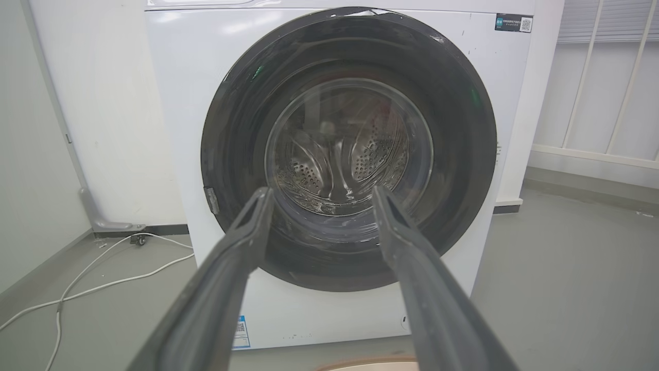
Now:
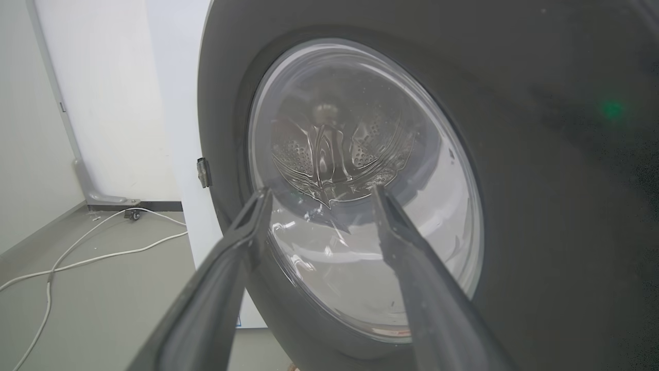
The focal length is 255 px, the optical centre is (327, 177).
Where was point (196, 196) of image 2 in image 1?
[202, 217]
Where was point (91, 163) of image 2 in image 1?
[97, 191]
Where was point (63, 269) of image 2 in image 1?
[72, 298]
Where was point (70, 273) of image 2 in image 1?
[78, 301]
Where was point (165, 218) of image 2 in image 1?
[171, 241]
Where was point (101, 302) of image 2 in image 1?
[110, 330]
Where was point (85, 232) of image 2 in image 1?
[92, 260]
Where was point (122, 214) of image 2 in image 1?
[128, 240]
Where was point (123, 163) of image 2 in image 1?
[128, 189]
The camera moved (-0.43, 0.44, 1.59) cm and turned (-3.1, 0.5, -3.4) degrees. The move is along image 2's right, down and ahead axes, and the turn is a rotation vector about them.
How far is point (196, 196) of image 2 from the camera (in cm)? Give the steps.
Match in image 1: (202, 217)
Lens distortion: small
With the camera's turn undone = (202, 217) rotated by (3.1, -0.5, 3.4) degrees = (198, 196)
Shift in x = 198 - 196 = 2 px, too small to triangulate
Depth by eye: about 45.0 cm
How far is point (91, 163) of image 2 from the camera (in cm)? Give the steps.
Match in image 1: (97, 191)
Lens distortion: too large to triangulate
Depth by eye: about 100.4 cm
